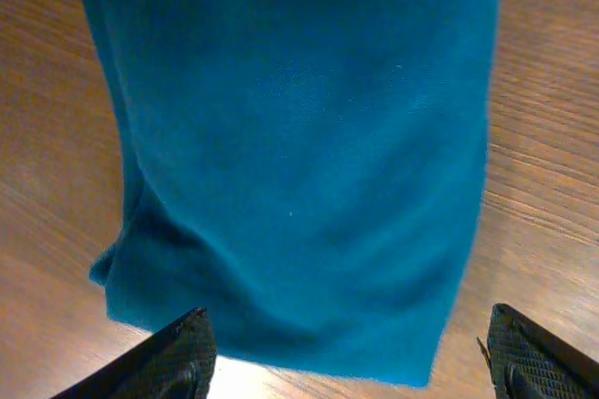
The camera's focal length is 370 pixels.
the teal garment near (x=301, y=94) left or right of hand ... Left.
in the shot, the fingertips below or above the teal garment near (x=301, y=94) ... Below.
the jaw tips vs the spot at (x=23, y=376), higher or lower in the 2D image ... Higher.
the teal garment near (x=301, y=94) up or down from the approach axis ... Up.
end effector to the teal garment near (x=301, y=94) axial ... 8 centimeters.
